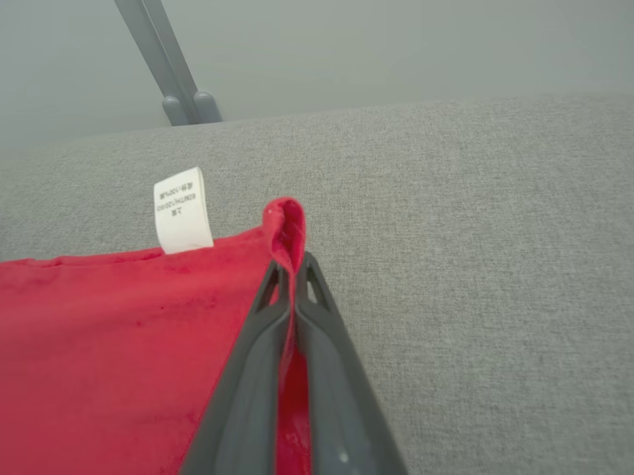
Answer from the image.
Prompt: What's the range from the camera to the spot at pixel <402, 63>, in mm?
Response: roughly 563 mm

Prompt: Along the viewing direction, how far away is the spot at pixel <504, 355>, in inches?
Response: roughly 6.2 in

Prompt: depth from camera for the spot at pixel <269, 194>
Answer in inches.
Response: roughly 9.1 in

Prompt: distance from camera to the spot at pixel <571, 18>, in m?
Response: roughly 0.506 m

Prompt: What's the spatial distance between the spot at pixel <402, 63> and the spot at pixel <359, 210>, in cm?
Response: roughly 46.1 cm

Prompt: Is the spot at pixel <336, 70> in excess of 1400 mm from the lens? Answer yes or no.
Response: no

